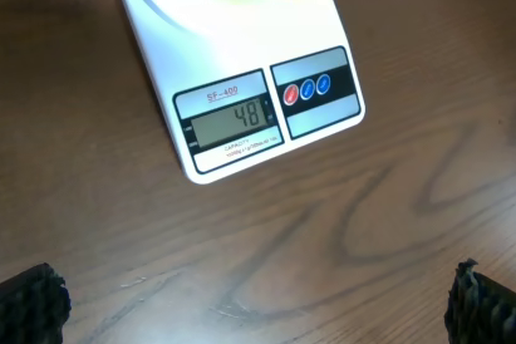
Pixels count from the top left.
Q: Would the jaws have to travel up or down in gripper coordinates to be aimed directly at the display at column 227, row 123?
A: Go down.
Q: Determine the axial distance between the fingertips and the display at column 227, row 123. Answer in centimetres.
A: The display at column 227, row 123 is 18.4 cm ahead.
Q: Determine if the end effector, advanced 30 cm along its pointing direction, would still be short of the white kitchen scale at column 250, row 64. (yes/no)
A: No
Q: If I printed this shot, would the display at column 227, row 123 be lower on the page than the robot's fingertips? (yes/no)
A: No.
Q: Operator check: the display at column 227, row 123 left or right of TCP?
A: Looks like left.
